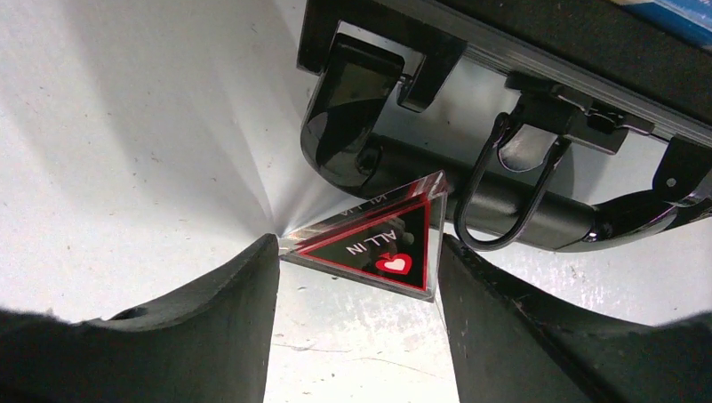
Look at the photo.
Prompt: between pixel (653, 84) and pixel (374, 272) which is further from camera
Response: Pixel (374, 272), by depth.

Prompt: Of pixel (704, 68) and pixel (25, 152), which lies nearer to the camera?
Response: Looks like pixel (704, 68).

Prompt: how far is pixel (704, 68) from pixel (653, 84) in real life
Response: Just about 1.2 centimetres.

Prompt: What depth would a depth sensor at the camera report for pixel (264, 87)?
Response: Its depth is about 13.0 centimetres.

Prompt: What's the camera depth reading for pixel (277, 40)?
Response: Maybe 12.5 centimetres.

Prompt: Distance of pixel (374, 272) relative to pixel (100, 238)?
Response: Close to 10.2 centimetres.

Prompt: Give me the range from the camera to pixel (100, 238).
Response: It's 14.2 centimetres away.

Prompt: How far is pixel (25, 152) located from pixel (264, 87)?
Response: Roughly 8.2 centimetres in a straight line.

